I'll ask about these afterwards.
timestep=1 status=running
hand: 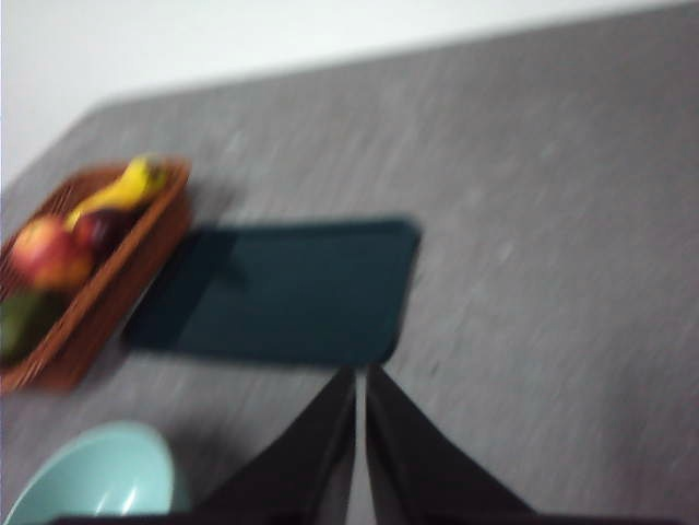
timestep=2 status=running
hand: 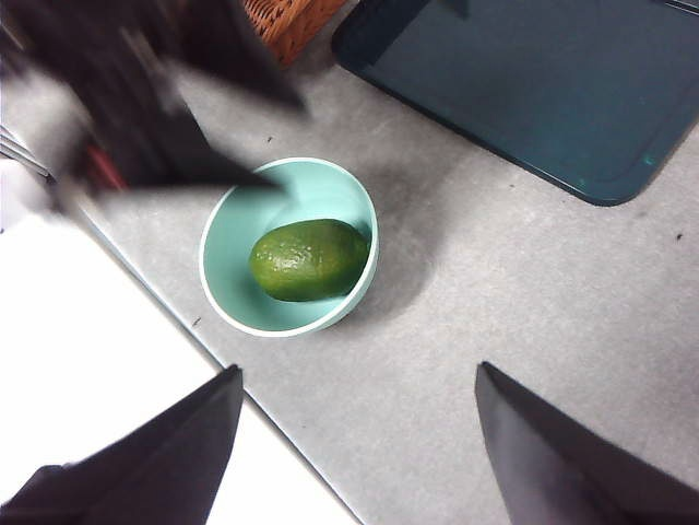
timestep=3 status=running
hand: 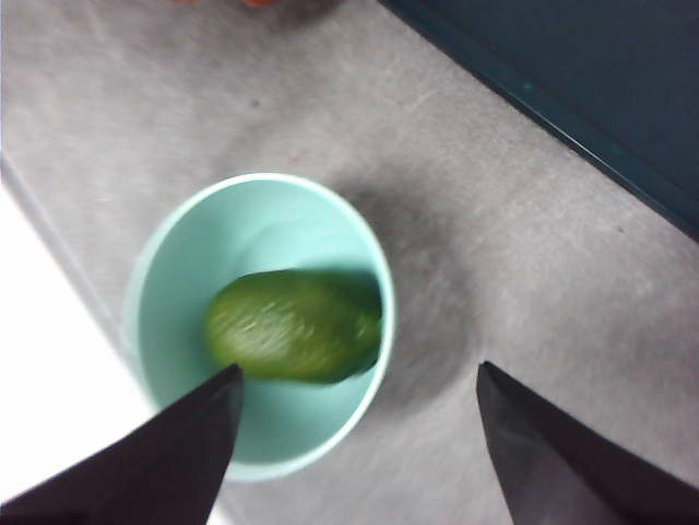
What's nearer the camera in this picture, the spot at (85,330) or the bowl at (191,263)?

That would be the bowl at (191,263).

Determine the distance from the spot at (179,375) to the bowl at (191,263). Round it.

Roughly 0.05 m in a straight line.

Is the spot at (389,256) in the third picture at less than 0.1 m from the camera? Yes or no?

no

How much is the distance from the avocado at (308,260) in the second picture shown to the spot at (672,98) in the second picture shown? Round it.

approx 0.26 m

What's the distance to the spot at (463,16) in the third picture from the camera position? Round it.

That's 0.24 m.

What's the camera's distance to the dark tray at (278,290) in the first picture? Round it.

Looks like 0.44 m.

